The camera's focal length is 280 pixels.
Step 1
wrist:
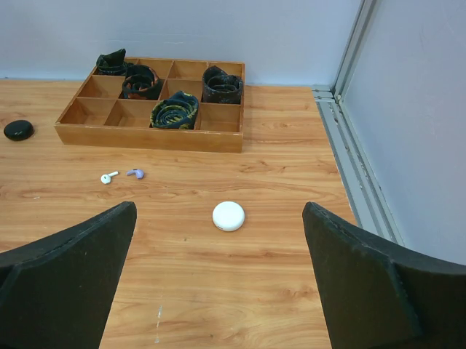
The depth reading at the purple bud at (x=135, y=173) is 49.5 cm.
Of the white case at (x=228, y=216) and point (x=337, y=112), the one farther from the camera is point (x=337, y=112).
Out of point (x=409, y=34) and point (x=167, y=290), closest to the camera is point (x=167, y=290).
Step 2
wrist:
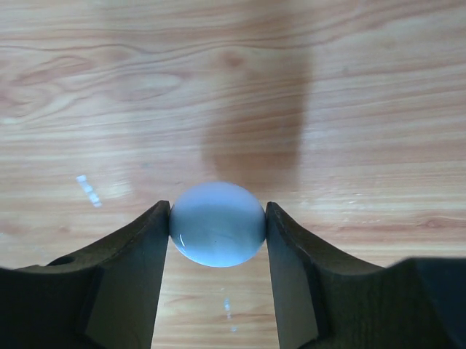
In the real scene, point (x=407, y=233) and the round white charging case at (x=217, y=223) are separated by 13.9 cm, point to point.
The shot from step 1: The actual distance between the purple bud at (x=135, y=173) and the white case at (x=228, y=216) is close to 18.8 cm.
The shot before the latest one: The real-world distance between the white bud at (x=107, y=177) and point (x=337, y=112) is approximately 53.8 cm.
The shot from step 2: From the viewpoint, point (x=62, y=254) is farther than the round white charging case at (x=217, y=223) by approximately 11.1 cm.
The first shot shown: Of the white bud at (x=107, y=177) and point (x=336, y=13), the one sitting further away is point (x=336, y=13).
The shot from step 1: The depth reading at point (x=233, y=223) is 42.4 cm.
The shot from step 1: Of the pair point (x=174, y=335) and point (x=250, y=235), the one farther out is point (x=250, y=235).
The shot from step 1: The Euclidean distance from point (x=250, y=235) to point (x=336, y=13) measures 52.1 cm.
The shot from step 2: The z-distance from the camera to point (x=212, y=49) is 15.0 cm.
